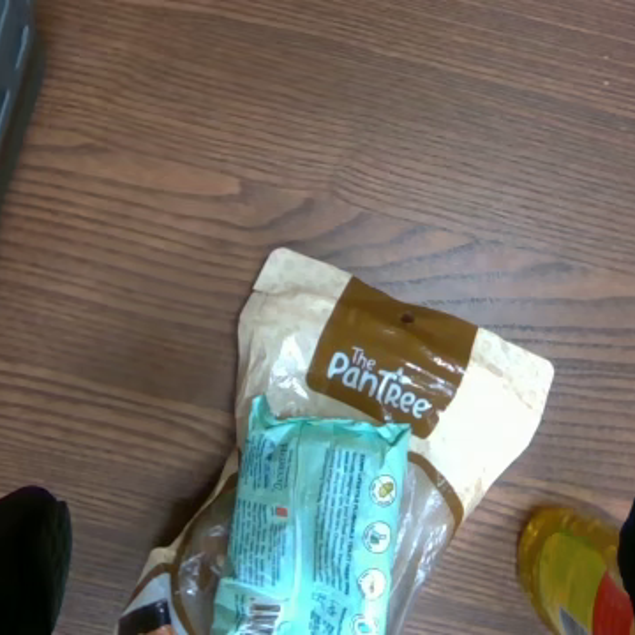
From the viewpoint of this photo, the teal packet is 243 mm away.
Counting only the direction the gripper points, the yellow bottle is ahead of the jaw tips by 123 mm.
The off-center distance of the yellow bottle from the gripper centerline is 111 mm to the right.
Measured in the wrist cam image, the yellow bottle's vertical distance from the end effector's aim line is 141 mm down.
